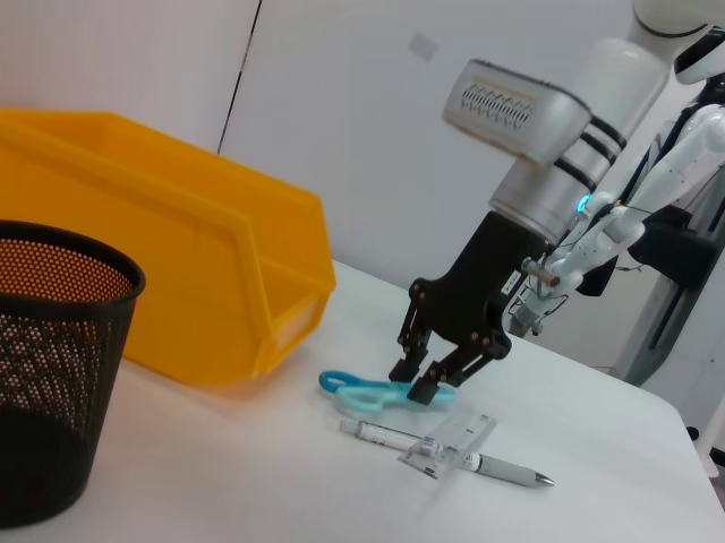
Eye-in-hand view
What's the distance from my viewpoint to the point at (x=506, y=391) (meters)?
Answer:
That's 0.598 meters.
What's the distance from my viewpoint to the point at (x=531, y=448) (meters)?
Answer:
That's 0.513 meters.
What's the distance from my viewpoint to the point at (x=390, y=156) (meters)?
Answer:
That's 0.802 meters.
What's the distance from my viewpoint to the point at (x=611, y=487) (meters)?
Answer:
That's 0.499 meters.
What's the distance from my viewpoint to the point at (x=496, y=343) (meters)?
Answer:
That's 0.485 meters.
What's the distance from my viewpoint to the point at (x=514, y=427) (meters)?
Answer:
That's 0.538 meters.
